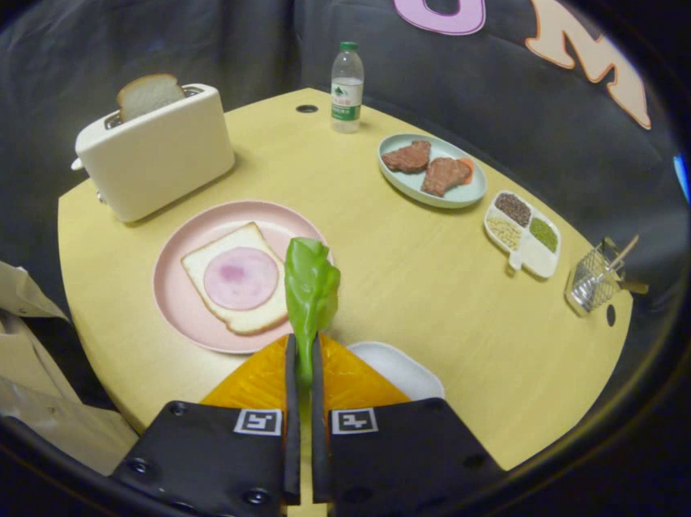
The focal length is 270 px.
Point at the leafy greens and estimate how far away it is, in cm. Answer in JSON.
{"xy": [309, 290], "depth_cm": 14.9}
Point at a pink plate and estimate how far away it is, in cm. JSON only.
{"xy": [172, 290], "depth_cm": 27.6}
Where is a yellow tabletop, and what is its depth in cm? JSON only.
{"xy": [415, 290], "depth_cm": 30.7}
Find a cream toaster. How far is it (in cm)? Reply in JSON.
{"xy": [157, 154], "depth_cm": 30.5}
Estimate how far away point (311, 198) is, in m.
0.405
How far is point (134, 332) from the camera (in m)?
0.260
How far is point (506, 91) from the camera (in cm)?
36.3
